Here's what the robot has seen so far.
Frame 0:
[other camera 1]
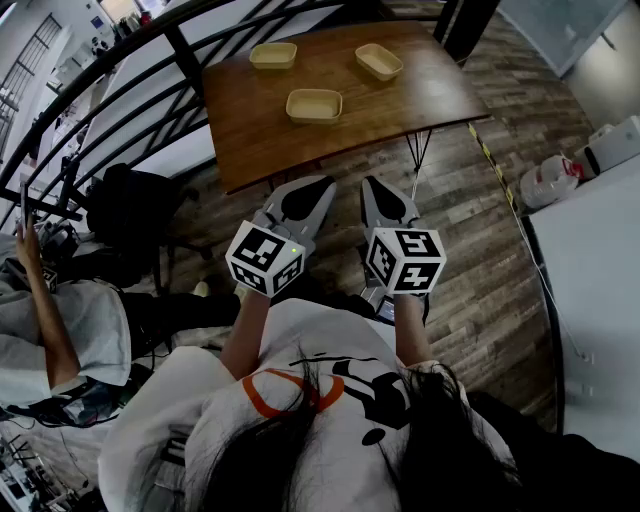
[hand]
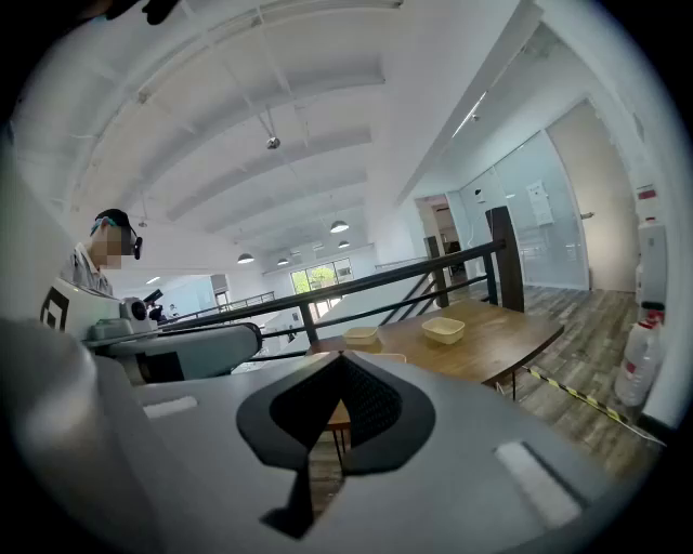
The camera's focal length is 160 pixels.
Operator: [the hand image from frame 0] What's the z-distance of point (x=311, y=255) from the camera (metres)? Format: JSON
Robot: {"estimate_m": 5.58}
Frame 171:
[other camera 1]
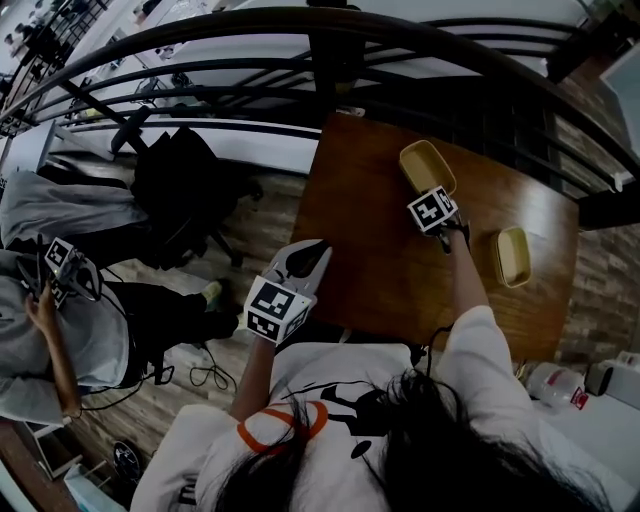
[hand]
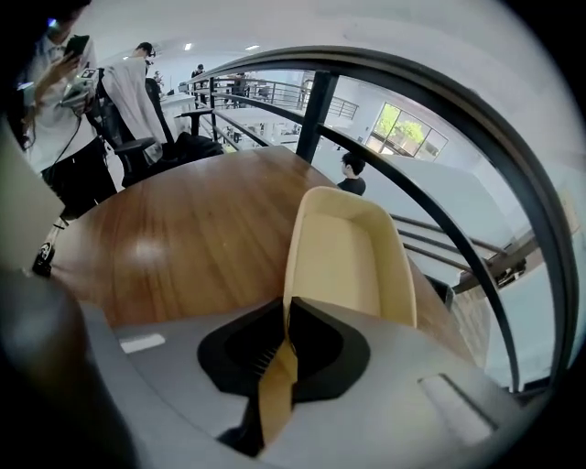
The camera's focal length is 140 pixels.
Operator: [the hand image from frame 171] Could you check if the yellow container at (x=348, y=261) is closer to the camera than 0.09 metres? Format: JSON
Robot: {"estimate": false}
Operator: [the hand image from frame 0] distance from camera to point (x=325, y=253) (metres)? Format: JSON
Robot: {"estimate_m": 5.57}
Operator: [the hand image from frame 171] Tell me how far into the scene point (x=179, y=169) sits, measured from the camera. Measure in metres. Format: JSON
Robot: {"estimate_m": 0.21}
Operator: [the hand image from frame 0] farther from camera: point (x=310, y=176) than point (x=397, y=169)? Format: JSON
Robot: {"estimate": true}
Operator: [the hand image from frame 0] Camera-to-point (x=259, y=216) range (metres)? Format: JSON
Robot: {"estimate_m": 4.34}
